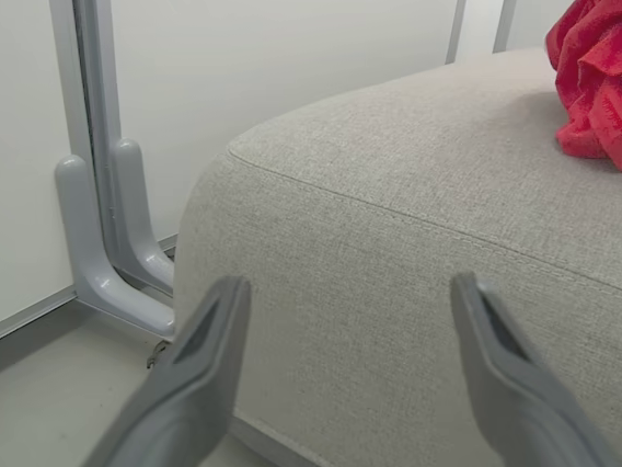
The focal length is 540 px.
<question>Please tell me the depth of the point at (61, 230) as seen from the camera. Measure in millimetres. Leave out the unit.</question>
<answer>658</answer>
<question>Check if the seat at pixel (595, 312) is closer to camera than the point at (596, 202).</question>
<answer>yes</answer>
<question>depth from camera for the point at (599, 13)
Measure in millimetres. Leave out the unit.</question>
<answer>352</answer>
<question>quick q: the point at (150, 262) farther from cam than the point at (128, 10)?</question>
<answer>yes</answer>
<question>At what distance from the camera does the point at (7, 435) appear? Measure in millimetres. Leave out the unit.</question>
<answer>584</answer>
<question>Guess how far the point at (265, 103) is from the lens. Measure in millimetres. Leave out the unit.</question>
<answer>901</answer>
